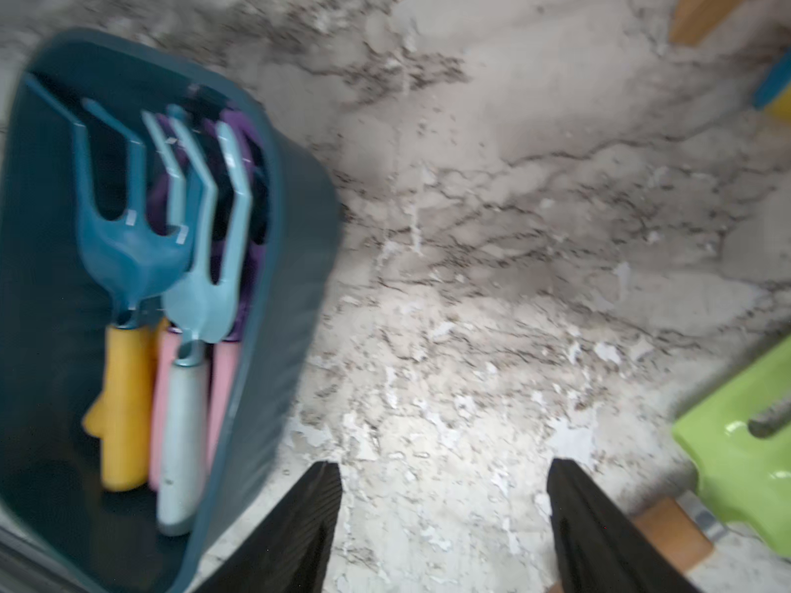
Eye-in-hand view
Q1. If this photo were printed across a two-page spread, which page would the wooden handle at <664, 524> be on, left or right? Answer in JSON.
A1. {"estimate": "right"}

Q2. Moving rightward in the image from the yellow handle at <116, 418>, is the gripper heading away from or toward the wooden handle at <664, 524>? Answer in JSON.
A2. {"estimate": "toward"}

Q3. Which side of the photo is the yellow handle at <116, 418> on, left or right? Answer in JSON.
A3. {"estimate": "left"}

